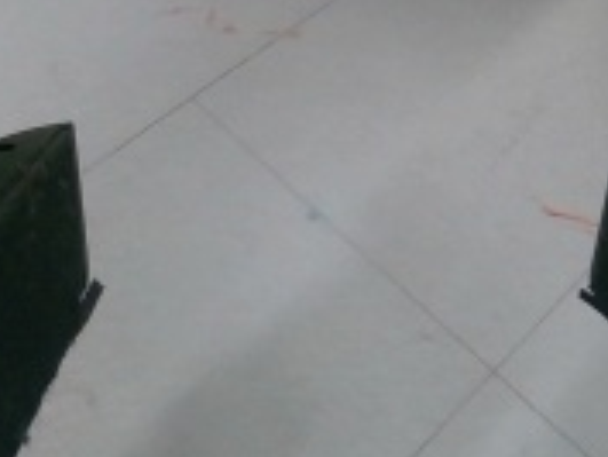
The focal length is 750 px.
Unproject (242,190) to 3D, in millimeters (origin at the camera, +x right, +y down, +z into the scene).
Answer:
(-14, -8, 166)

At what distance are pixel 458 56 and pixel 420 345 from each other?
7.9 cm

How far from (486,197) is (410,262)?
0.025 metres

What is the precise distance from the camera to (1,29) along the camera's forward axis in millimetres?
185

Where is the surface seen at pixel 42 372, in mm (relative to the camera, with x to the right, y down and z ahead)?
(-33, 19, 95)

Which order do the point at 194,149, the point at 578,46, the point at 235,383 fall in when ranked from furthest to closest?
the point at 578,46 → the point at 194,149 → the point at 235,383

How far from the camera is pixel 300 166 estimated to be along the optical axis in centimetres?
17.0

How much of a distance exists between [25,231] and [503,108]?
0.417 feet

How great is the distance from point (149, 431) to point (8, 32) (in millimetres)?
108

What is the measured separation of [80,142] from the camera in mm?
170

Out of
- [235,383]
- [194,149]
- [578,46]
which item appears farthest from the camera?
[578,46]

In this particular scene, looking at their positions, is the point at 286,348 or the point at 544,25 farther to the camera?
the point at 544,25

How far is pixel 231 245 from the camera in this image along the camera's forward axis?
159 mm

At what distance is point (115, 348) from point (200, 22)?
0.290 ft

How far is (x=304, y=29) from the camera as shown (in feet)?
0.625

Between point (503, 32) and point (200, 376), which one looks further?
point (503, 32)

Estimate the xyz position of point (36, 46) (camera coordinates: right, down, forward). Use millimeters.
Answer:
(-66, -45, 183)

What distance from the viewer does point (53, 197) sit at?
0.097m

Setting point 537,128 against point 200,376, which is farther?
point 537,128

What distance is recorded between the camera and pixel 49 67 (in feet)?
0.591

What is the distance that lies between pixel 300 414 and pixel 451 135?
0.248ft

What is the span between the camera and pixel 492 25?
0.638 feet

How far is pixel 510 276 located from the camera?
15.8 centimetres
